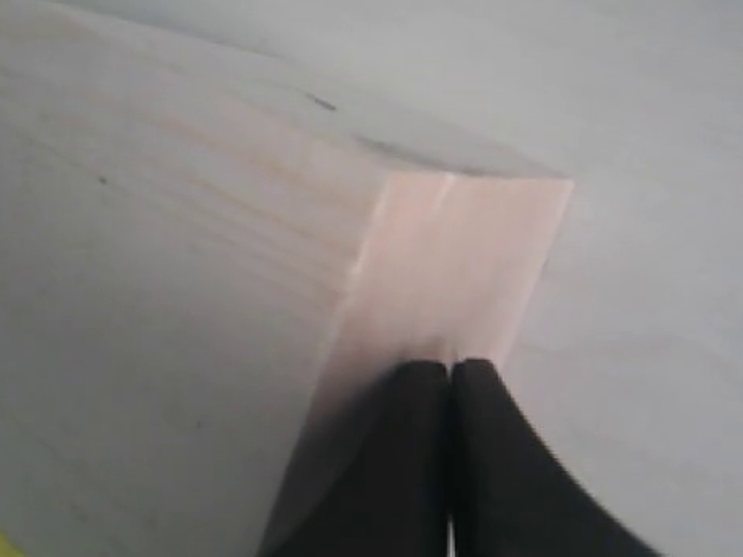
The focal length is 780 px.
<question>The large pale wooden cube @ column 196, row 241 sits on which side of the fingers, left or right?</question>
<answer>left</answer>
